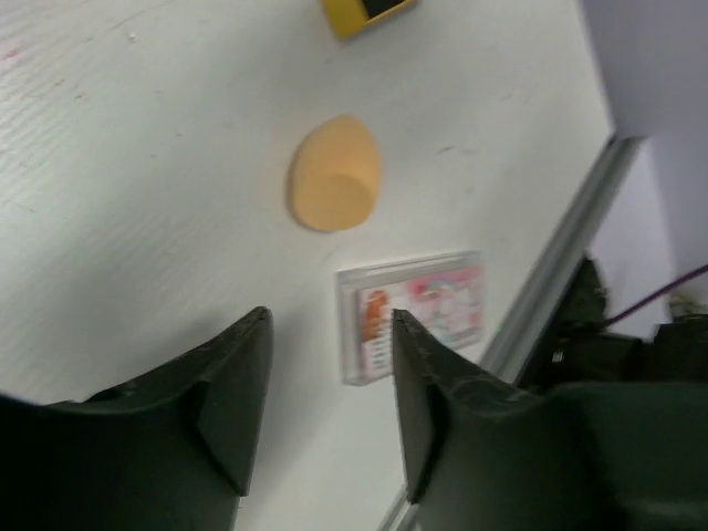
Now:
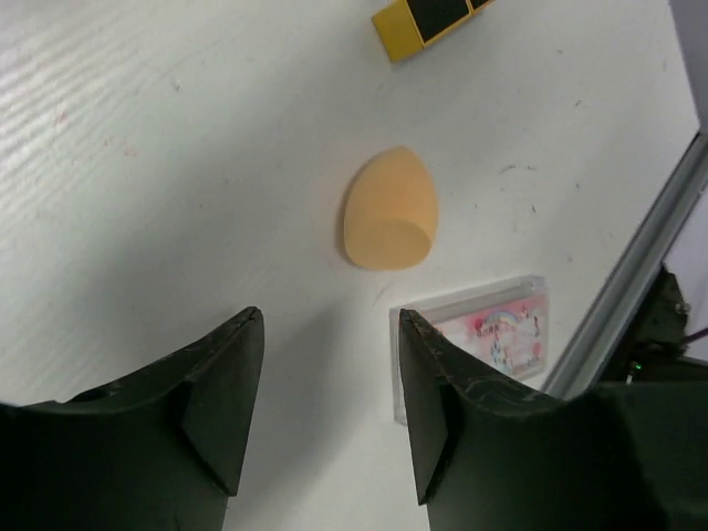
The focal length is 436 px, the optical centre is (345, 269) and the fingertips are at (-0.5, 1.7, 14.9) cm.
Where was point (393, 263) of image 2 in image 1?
[339, 223]
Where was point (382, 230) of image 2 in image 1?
[330, 188]
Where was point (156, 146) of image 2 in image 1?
[109, 93]
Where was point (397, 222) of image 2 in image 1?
[343, 180]
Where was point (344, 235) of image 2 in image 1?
[293, 195]
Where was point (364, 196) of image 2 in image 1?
[313, 157]
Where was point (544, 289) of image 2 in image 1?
[479, 262]
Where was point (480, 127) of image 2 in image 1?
[420, 108]
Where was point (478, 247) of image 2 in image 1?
[419, 220]
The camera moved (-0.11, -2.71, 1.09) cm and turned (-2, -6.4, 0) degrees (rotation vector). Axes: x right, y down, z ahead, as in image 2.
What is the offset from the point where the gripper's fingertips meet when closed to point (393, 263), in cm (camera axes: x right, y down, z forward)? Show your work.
Match in image 1: (339, 223)
Lens distortion: small
With the camera's turn undone = (339, 223) rotated by (2, 6.4, 0) degrees = (388, 207)
Shift in y = 207 - 263 = -56 px
Pixels from centre = 207 - 269 = -62 px
Depth = (focal length · move down - pixels from centre · move ahead) / shift = (436 · (-2.71) - (-62) · 1.09) / (-56) = (-1181.56 - (-67.58)) / (-56) = -1113.98 / (-56) = 19.9 cm
Right of the camera = (x - centre x) · depth / focal length = (393 - 345) · 19.9 / 436 = 2.2 cm
Down from the camera = (y - centre y) · depth / focal length = (263 - 269) · 19.9 / 436 = -0.3 cm
From the fingertips = (right, down, depth) - fingertips = (2.2, -0.3, 19.9) - (-0.5, 1.7, 14.9) = (2.7, -2.0, 5.0) cm
Would the fingertips close on that exact spot? no
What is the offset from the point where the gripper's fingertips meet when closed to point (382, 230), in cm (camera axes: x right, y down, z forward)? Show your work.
Match in image 1: (330, 188)
Lens distortion: small
With the camera's turn undone = (330, 188) rotated by (2, 6.4, 0) degrees = (379, 172)
Shift in y = 172 - 230 = -58 px
Pixels from centre = 172 - 269 = -97 px
Depth = (focal length · move down - pixels from centre · move ahead) / shift = (436 · (-2.71) - (-97) · 1.09) / (-58) = (-1181.56 - (-105.73)) / (-58) = -1075.83 / (-58) = 18.5 cm
Right of the camera = (x - centre x) · depth / focal length = (382 - 345) · 18.5 / 436 = 1.6 cm
Down from the camera = (y - centre y) · depth / focal length = (230 - 269) · 18.5 / 436 = -1.7 cm
From the fingertips = (right, down, depth) - fingertips = (1.6, -1.7, 18.5) - (-0.5, 1.7, 14.9) = (2.1, -3.4, 3.6) cm
Would the fingertips close on that exact spot? no
